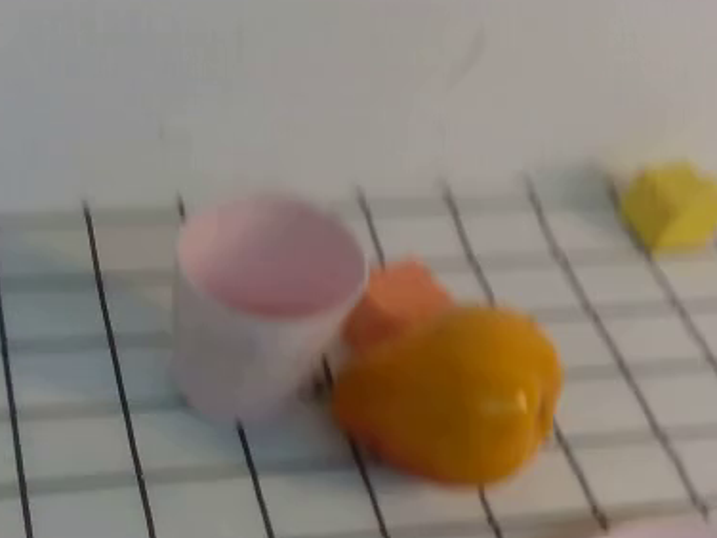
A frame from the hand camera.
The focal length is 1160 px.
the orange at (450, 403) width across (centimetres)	8.4
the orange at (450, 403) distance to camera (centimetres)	43.7
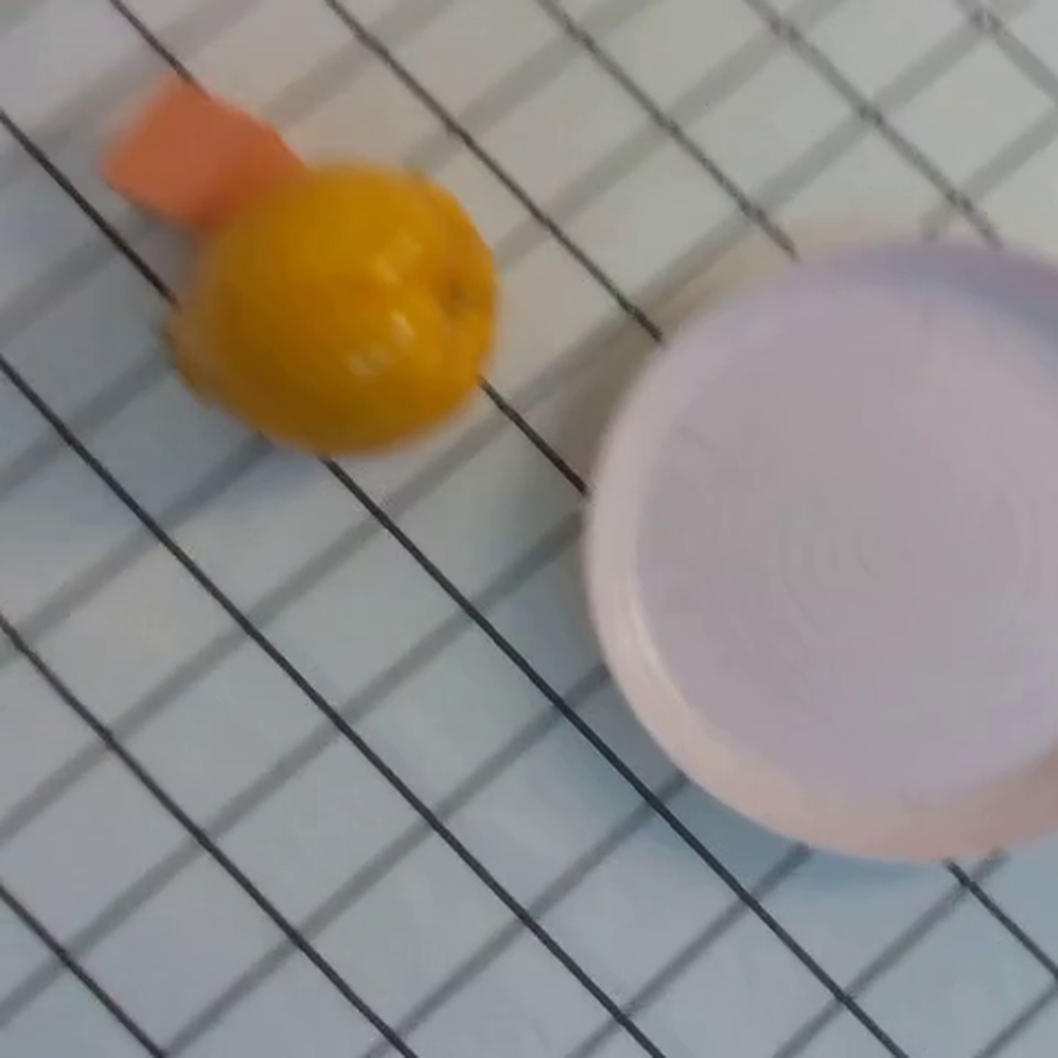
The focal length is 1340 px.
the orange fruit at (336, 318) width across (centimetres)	7.2
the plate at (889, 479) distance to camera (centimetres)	38.7
